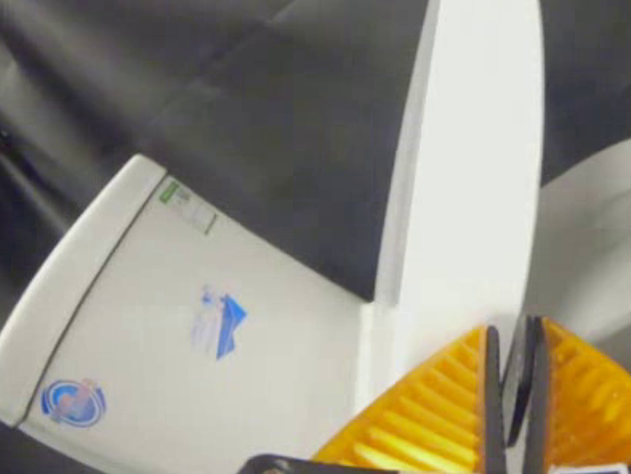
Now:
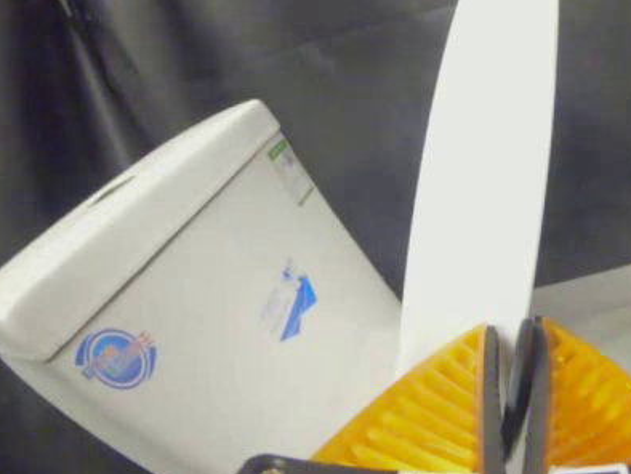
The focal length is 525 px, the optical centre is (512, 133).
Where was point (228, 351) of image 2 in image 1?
[170, 379]
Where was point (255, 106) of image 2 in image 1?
[137, 161]
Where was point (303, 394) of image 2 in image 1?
[263, 403]
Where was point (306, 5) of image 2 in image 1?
[174, 47]
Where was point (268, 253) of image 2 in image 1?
[182, 285]
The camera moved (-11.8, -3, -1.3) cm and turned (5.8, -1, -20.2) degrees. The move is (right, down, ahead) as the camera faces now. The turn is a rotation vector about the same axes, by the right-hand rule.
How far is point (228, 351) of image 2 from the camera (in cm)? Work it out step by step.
In image 1: (170, 379)
Lens distortion: too large to triangulate
Depth ≈ 28.2 cm
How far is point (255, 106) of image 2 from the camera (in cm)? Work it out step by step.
In image 1: (137, 161)
Lens distortion: too large to triangulate
Depth ≈ 42.7 cm
